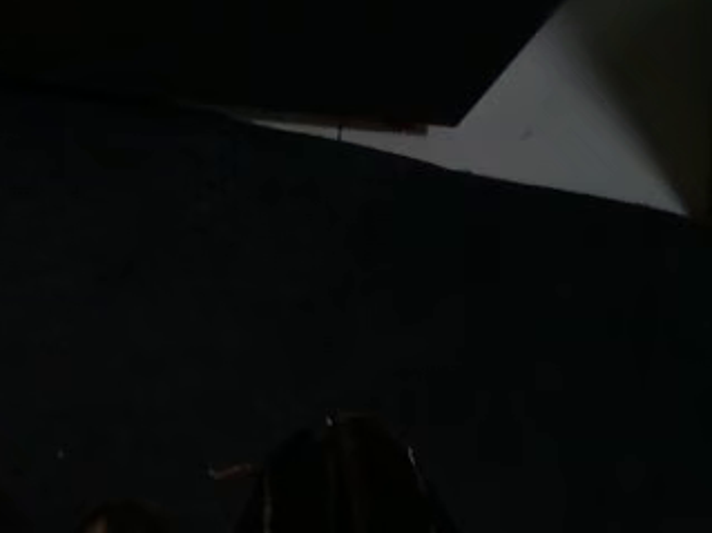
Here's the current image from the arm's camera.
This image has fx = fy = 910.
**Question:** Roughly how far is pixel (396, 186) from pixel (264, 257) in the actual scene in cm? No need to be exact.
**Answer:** approx. 12 centimetres

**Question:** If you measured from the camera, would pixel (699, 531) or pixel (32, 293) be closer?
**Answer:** pixel (32, 293)

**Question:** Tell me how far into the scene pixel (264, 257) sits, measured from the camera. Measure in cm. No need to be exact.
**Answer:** approx. 67 centimetres

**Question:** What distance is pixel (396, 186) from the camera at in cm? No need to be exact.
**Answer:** approx. 71 centimetres

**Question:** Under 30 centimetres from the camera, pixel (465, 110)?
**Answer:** no

